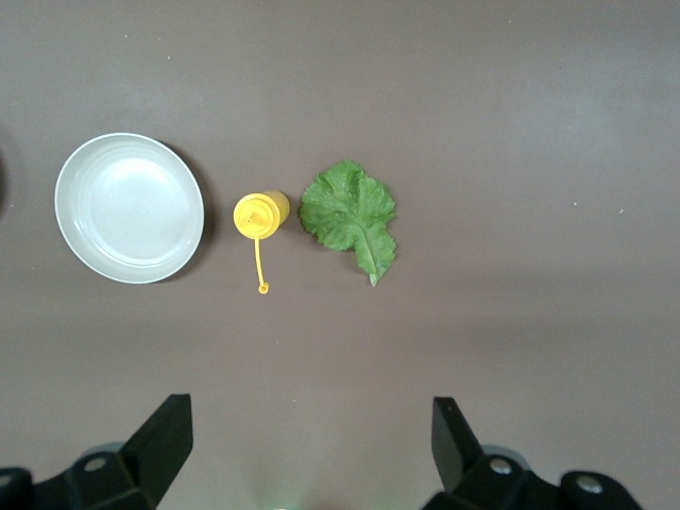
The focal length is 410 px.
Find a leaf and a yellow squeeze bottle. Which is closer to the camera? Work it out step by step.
Leaf: pixel (347, 206), depth ≈ 54.7 cm
Yellow squeeze bottle: pixel (260, 213), depth ≈ 41.2 cm
Comparison: 41.2 < 54.7
Closer to the camera: yellow squeeze bottle
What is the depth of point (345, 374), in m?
0.61
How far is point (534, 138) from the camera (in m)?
0.54
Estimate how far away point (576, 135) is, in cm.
53.6
